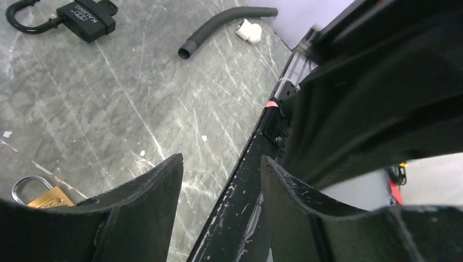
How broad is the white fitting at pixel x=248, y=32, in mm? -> 38 mm
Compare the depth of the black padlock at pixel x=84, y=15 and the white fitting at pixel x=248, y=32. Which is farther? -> the white fitting
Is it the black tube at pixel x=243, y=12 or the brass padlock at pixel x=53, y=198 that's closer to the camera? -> the brass padlock
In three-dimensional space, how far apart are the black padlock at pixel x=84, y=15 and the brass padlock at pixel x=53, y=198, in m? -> 0.242 m
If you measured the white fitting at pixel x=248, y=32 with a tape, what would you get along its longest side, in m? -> 0.058 m
